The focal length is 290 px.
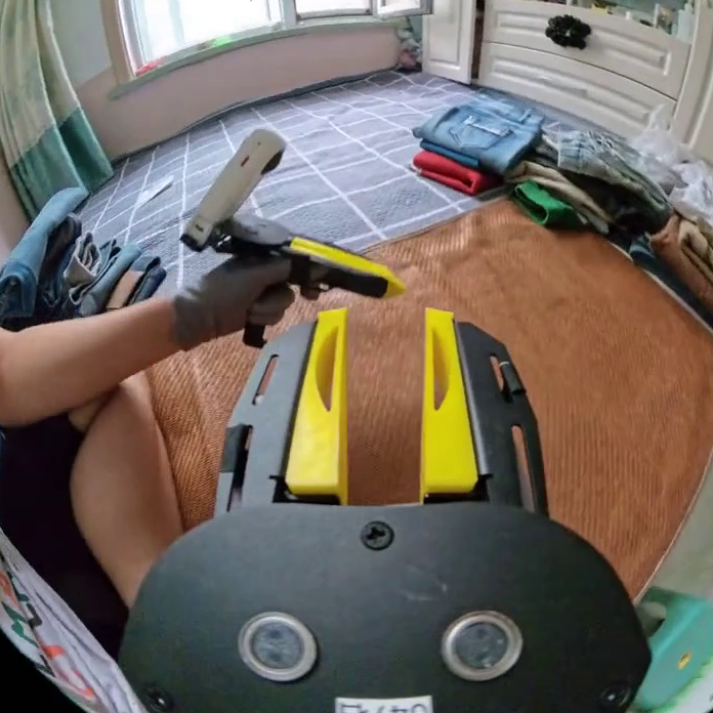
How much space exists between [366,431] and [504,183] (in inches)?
25.14

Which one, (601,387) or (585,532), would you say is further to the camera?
(601,387)

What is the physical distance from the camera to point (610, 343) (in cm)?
33.3

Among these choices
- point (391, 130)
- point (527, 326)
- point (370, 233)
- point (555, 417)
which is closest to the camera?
point (555, 417)

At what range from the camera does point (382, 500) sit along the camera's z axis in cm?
28.9

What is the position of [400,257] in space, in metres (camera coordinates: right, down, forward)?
(0.072, -0.167, 0.463)

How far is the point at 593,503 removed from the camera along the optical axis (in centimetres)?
23.8

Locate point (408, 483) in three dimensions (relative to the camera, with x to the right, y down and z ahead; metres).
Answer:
(0.052, 0.138, 0.294)

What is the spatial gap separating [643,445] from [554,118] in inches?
50.83

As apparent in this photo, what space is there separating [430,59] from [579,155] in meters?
1.44

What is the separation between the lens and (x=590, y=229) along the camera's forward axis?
44.8 centimetres

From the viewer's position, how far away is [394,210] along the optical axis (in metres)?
0.54

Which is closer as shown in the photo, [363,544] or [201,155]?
[363,544]

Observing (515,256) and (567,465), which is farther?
(515,256)

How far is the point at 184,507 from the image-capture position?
29.3cm

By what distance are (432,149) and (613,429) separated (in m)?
0.71

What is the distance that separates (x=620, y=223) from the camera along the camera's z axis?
39.6 cm

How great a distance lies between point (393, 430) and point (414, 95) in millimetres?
1514

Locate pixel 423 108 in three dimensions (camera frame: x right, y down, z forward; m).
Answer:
(0.248, -1.029, 0.890)

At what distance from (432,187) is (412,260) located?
0.26 meters

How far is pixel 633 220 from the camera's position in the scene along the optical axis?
14.33 inches

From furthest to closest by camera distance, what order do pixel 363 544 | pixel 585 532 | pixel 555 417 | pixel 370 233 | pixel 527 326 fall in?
pixel 370 233 > pixel 527 326 > pixel 555 417 > pixel 585 532 > pixel 363 544

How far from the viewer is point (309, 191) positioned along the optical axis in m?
0.61
